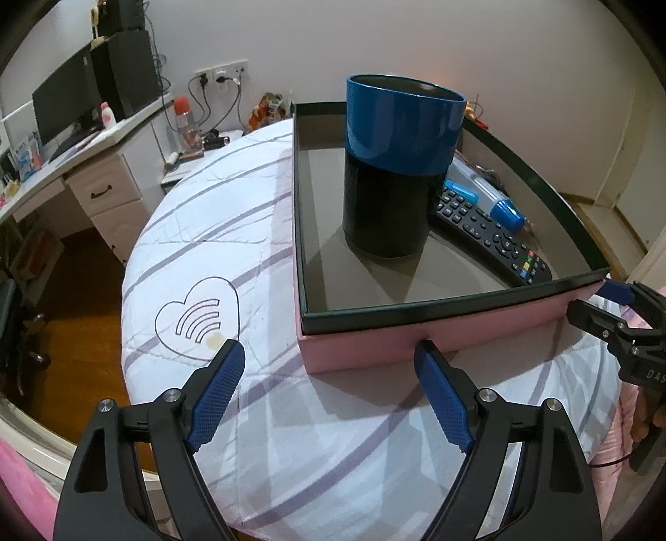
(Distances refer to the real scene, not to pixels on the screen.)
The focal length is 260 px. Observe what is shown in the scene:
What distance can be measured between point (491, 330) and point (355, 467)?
103mm

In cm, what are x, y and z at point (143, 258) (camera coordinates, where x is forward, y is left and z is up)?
(18.0, 15.5, 1.3)

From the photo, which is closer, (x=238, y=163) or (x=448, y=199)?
(x=448, y=199)

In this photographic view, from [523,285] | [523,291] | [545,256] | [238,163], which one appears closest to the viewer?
[523,291]

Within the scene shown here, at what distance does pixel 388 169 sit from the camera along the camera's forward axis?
0.393 ft

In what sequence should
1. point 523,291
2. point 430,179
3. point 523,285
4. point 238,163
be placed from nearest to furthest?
point 523,291 < point 430,179 < point 523,285 < point 238,163

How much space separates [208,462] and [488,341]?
0.173 meters

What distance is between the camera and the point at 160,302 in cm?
15.2

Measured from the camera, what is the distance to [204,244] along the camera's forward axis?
185 millimetres

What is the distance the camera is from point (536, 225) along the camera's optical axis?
0.185 m

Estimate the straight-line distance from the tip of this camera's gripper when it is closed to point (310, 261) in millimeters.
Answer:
59

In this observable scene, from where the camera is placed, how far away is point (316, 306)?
0.491 ft

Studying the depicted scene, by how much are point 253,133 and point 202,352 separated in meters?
0.324

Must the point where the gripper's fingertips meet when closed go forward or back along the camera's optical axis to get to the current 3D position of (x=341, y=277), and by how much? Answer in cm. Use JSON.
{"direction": "forward", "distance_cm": 3.2}

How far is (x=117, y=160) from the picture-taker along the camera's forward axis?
1.777ft

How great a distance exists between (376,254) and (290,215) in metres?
0.079

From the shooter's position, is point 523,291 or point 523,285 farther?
point 523,285

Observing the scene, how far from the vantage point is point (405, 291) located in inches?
6.13

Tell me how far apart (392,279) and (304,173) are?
14.6 centimetres

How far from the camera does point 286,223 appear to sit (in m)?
0.199

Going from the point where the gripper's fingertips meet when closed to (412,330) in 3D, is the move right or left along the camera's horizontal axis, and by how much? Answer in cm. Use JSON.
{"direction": "right", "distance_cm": 3.8}

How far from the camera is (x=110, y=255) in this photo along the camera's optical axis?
1140 mm

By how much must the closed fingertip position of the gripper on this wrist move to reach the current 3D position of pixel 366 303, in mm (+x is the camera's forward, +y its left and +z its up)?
(20, -25, 17)

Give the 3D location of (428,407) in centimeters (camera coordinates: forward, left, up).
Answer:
(11.2, -5.3, -6.9)

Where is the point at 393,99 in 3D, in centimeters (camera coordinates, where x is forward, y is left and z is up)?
(9.1, -3.0, 7.6)

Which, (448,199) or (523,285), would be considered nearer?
(523,285)

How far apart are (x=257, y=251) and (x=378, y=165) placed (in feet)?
0.340
